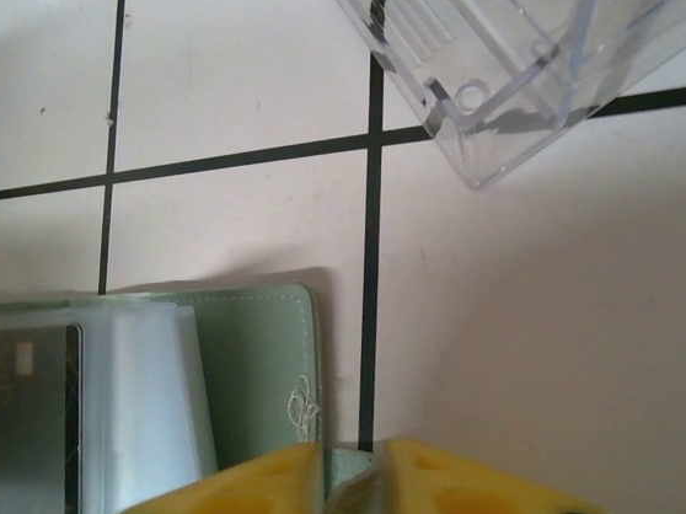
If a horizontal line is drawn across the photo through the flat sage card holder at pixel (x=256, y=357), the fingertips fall below it.
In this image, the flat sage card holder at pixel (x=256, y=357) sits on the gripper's left.
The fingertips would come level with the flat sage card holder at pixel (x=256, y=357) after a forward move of 1.7in.
